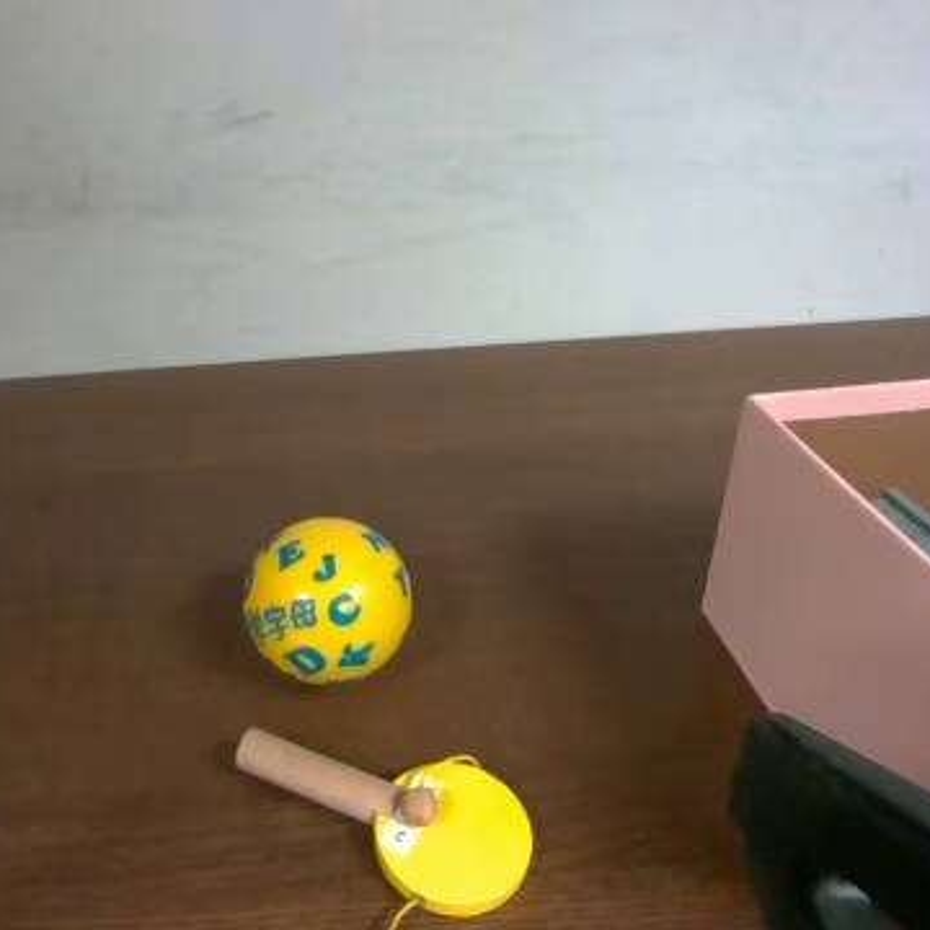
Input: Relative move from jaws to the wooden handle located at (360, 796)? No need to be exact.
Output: right: 6 mm; down: 146 mm; forward: 128 mm
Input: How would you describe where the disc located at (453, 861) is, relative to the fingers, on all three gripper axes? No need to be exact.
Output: right: 34 mm; down: 149 mm; forward: 106 mm
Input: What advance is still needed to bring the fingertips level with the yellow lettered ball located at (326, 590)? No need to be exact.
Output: about 196 mm
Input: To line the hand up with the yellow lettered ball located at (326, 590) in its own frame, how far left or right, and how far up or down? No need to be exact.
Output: left: 7 mm; down: 111 mm
